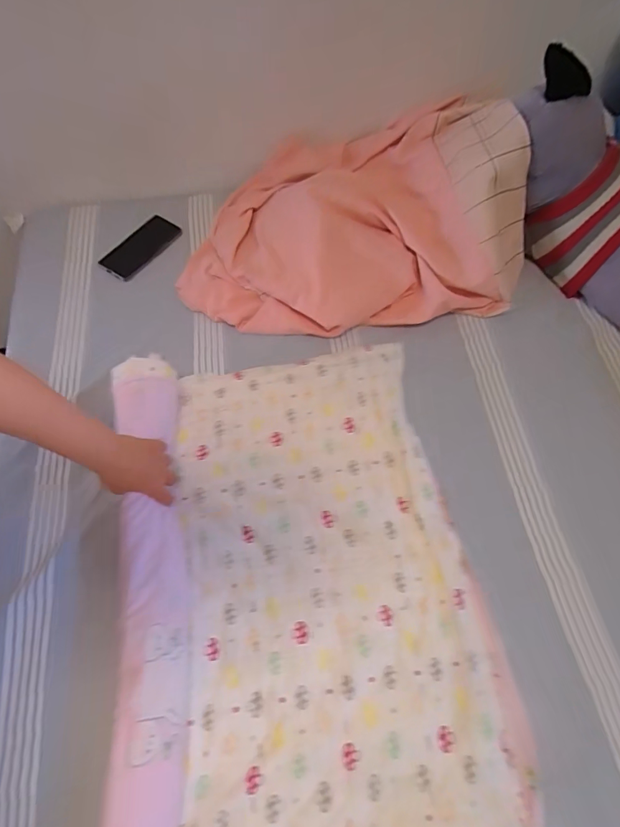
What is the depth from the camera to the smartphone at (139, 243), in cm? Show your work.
Opposite edges: (109, 273), (171, 222)
Actual size across the view: about 16.3 cm
Size in pixels = sqrt((171 - 109)^2 + (273 - 222)^2) = 80 px
Focal length: about 420 px
Depth = focal length * actual size / size in pixels = 420 * 16.3 / 80 = 85.6 cm
